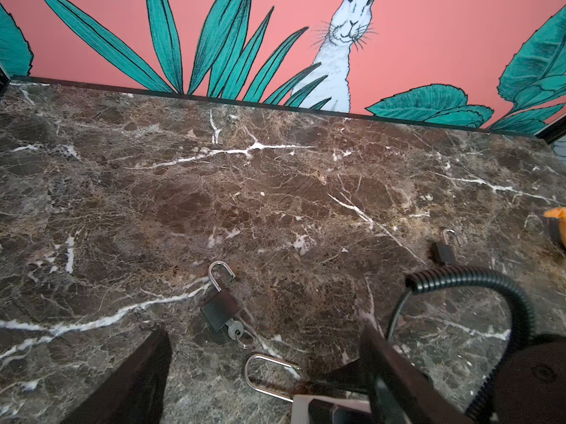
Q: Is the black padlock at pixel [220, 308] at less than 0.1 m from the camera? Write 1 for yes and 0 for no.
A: 0
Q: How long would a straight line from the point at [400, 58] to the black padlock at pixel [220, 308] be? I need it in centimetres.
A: 49.2 cm
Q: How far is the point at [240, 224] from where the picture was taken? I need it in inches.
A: 12.3 in
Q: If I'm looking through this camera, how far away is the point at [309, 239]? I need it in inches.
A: 13.1 in
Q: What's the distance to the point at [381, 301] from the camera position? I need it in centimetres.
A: 32.2 cm
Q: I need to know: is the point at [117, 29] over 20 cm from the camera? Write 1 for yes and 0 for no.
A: 1
